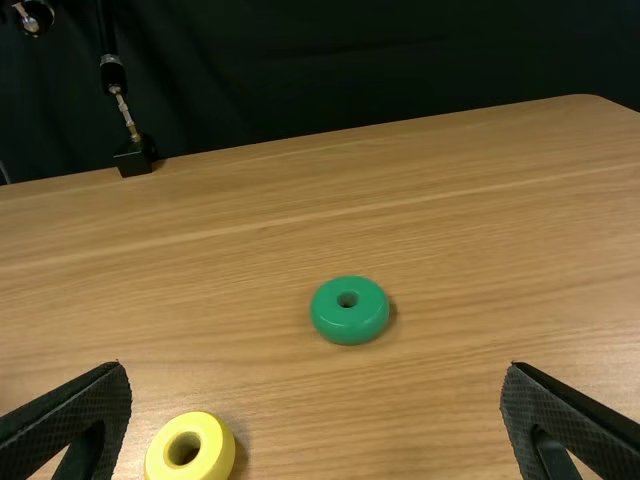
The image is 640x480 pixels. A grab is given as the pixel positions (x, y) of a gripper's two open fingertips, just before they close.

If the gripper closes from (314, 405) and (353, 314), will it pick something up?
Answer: No

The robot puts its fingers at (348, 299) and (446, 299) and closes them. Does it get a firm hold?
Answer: No

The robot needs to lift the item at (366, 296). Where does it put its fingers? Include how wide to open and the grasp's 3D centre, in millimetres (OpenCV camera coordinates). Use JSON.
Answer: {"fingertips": [[299, 320], [402, 310]], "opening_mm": 78, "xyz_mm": [28, 56, 292]}

